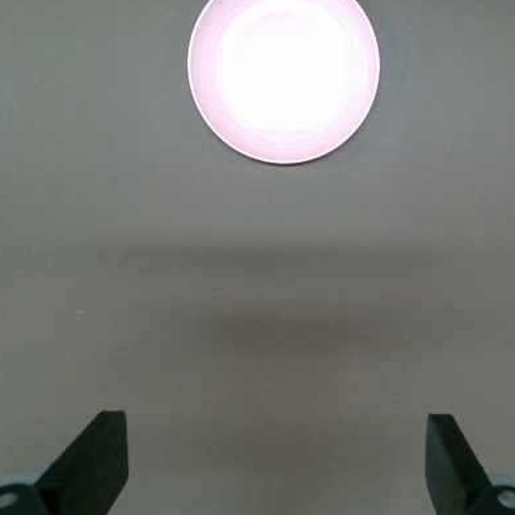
Wrist camera view: which way, up or down, to aim the gripper at the pink plate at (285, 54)?
[1] up [2] down
Answer:
1
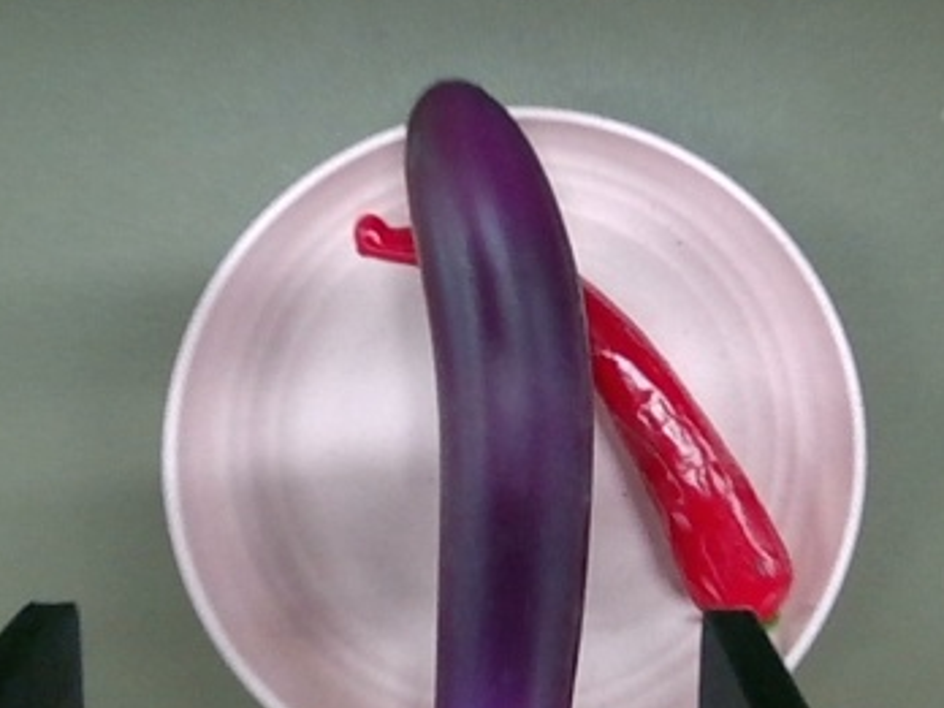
Wrist camera view: which way, up or down, to aim the gripper at the long glossy purple eggplant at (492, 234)?
[1] up [2] down
Answer:
1
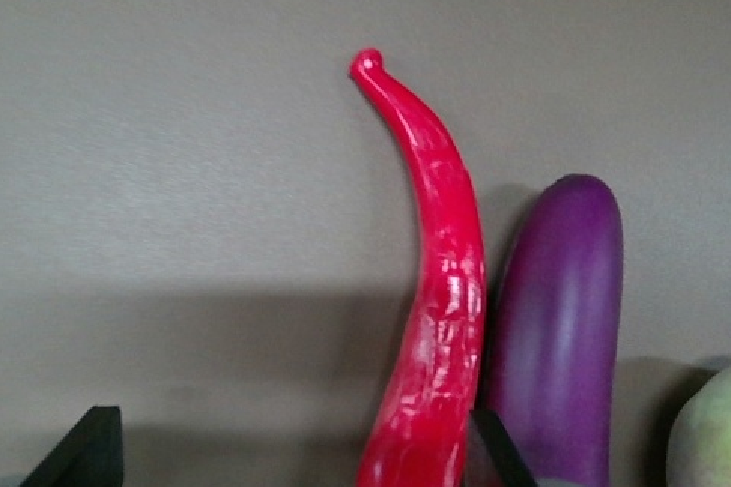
Wrist camera view: which way, up or down, to aim the gripper at the curved red chili pepper?
[1] down [2] up
Answer:
1
